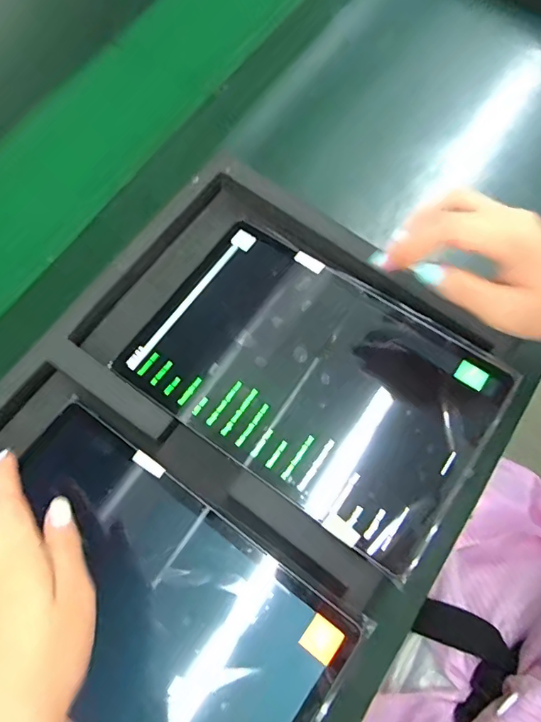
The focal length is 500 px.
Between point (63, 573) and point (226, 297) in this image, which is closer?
point (63, 573)

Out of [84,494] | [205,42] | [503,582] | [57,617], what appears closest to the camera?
[57,617]

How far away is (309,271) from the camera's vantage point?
40.3cm

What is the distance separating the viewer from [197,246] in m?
0.42

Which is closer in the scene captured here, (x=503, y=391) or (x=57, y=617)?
(x=57, y=617)

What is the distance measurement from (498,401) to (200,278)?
24.5 cm

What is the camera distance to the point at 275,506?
13.27 inches

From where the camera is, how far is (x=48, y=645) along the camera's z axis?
238 millimetres

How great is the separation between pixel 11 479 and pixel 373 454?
0.23 m

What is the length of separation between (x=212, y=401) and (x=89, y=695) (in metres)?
0.20

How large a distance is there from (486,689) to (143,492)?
303 millimetres

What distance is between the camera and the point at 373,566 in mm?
321

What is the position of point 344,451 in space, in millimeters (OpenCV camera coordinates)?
(52, 63, 350)

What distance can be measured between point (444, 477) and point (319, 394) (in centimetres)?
10.2

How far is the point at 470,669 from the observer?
391 mm

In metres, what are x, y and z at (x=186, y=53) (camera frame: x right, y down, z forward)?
(-0.213, -0.778, 1.270)

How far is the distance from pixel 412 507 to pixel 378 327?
0.13 meters

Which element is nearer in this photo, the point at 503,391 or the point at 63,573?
the point at 63,573

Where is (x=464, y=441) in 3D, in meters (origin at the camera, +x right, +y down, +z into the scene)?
(0.134, 0.056, 0.346)

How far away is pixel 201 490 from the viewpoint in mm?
343

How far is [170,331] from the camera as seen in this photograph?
389mm

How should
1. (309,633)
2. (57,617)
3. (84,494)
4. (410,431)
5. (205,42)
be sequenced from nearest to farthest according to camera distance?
1. (57,617)
2. (309,633)
3. (410,431)
4. (84,494)
5. (205,42)

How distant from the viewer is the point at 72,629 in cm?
24.8
